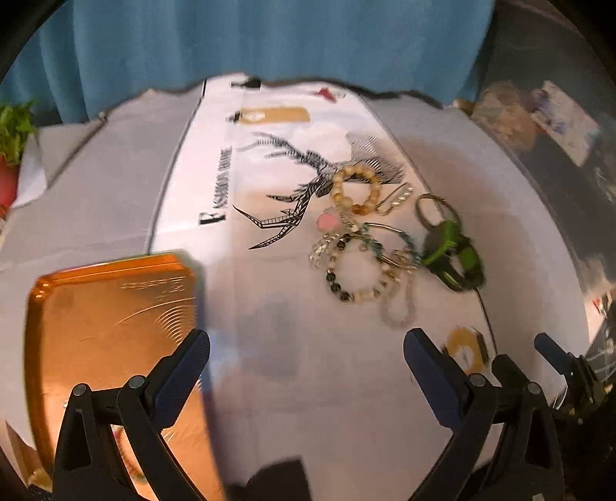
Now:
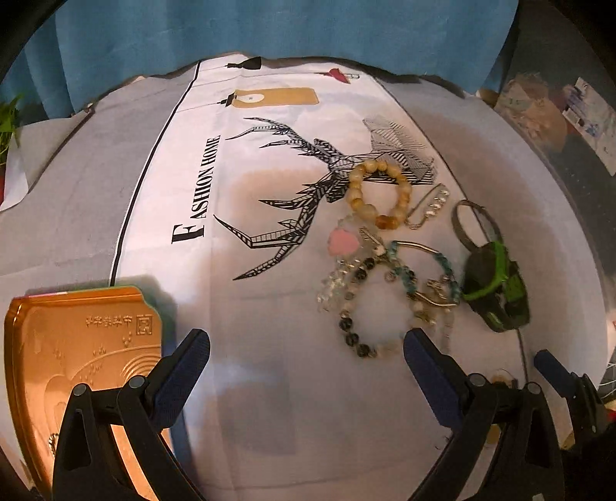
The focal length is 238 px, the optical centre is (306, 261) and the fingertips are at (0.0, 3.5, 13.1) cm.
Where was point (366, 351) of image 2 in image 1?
[346, 296]
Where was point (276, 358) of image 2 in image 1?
[280, 301]
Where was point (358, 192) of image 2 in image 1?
[339, 189]
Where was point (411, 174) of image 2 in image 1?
[383, 175]
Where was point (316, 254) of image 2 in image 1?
[308, 231]
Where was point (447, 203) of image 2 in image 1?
[411, 196]
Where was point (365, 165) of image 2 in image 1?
[345, 169]
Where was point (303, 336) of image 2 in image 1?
[300, 285]
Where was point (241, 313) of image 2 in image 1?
[255, 271]
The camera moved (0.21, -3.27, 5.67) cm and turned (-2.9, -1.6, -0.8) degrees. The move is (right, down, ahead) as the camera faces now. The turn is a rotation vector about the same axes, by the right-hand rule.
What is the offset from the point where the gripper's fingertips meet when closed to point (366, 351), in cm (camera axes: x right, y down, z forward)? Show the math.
In image 1: (346, 296)
Lens distortion: too large to triangulate
Depth by eye ≈ 12.7 cm
Right of the camera ≈ 3.5 cm
Down from the camera ≈ 5.2 cm
From the fingertips = (right, down, depth) - fingertips = (3.5, 5.2, 12.7) - (0.0, 3.5, 13.1) = (3.5, 1.7, -0.4) cm
Would the fingertips close on that exact spot? maybe
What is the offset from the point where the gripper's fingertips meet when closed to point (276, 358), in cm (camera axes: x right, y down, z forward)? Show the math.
In image 1: (280, 301)
Lens distortion: small
Without the rotation = (280, 301) rotated by (2.9, 1.6, 0.8) degrees = (286, 288)
Disparity in y = 288 - 358 = -70 px
Pixels from centre = 288 - 261 = 27 px
Depth = (focal length × move down - pixels from centre × move ahead) / disparity = (238 × (-3.27) - 27 × 5.67) / (-70) = (-778.26 - 153.09) / (-70) = -931.35 / (-70) = 13.3 cm
Right of the camera ≈ -1.8 cm
Down from the camera ≈ 5.8 cm
From the fingertips = (right, down, depth) - fingertips = (-1.8, 5.8, 13.3) - (0.0, 3.5, 13.1) = (-1.8, 2.3, 0.2) cm
Would the fingertips close on that exact spot? no
